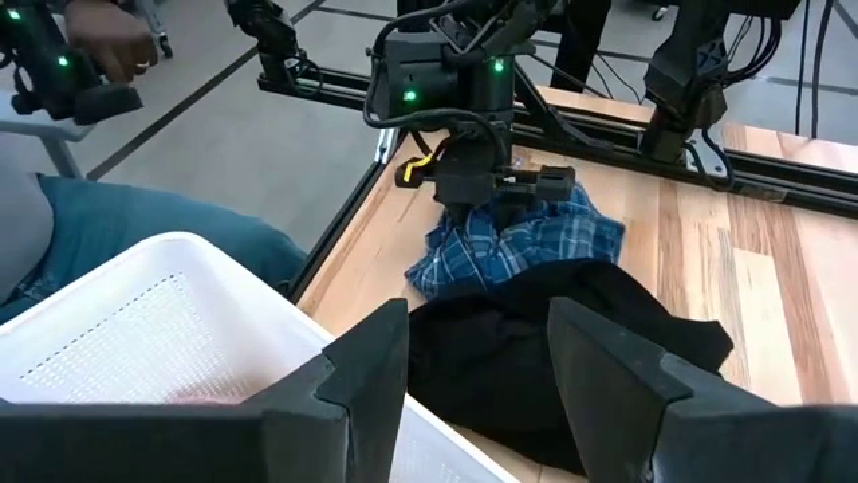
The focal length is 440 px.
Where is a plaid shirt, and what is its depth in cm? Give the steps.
Location: (477, 255)
Edges: (420, 260), (613, 220)
Apparent size = sqrt((613 - 420)^2 + (260 - 220)^2) = 197 px
Actual size: about 20.8 cm
Depth = focal length * actual size / apparent size = 440 * 20.8 / 197 = 46.5 cm
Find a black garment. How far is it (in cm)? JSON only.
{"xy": [480, 373], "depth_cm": 37.5}
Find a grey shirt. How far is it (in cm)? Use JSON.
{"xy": [24, 208], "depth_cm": 71.2}
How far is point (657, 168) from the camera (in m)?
0.602
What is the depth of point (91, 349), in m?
0.225
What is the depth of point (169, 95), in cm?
232.6
